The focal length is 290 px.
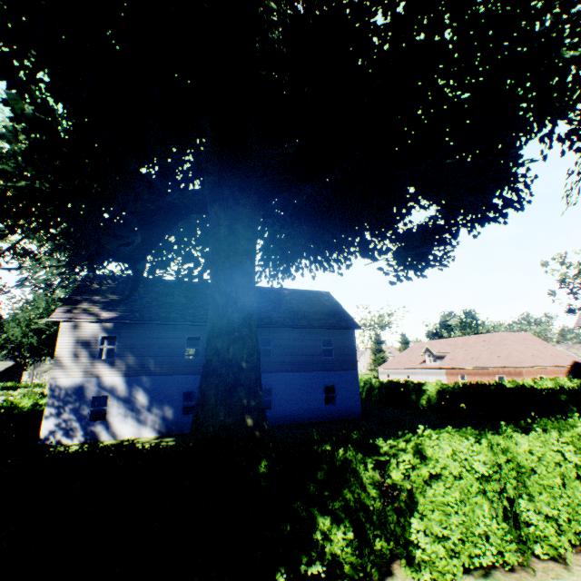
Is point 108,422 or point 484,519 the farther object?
point 108,422

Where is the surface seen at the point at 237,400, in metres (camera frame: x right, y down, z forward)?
(-1.52, 3.16, 8.32)

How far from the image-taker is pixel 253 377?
8656 mm

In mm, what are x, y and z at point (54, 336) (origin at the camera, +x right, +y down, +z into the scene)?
(-43410, 8448, 53531)

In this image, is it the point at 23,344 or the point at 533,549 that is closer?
the point at 533,549

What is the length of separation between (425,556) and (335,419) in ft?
56.9

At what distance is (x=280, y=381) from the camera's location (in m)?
20.9

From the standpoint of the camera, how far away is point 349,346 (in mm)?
23500

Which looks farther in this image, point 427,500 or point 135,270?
point 135,270

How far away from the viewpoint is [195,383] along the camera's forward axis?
19.0 meters

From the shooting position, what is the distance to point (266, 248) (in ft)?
50.0

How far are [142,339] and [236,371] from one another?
42.0ft

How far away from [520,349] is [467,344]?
271 inches

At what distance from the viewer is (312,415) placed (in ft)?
69.2

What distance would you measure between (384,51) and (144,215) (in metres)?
11.3

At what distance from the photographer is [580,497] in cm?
605

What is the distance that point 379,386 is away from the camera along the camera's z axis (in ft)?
109

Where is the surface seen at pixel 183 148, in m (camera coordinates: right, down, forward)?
(-4.52, -6.02, 12.31)

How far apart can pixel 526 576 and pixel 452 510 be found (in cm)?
178

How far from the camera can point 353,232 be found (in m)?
10.1

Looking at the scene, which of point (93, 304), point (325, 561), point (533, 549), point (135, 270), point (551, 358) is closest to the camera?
point (325, 561)

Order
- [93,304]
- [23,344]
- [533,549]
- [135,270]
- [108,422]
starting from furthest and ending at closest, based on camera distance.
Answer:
[23,344] → [93,304] → [108,422] → [135,270] → [533,549]

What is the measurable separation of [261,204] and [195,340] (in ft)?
74.7
